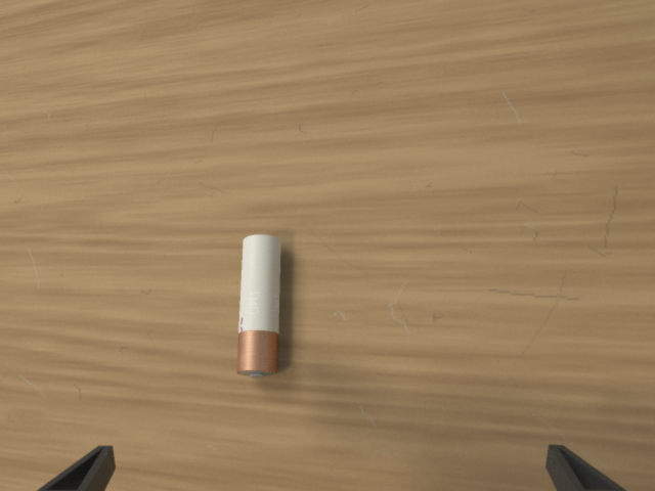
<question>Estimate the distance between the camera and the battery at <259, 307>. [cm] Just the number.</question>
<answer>20.2</answer>
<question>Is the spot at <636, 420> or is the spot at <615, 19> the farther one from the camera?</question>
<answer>spot at <615, 19></answer>
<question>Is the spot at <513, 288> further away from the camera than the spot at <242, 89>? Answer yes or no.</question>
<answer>No.</answer>
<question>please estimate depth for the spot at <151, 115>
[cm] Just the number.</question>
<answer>26.7</answer>
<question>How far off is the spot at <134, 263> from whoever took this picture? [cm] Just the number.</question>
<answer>24.3</answer>
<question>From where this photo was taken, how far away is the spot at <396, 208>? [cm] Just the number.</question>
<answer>21.3</answer>
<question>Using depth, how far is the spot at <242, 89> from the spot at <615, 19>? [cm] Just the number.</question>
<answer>15.1</answer>
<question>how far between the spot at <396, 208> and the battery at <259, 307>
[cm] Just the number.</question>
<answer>6.2</answer>
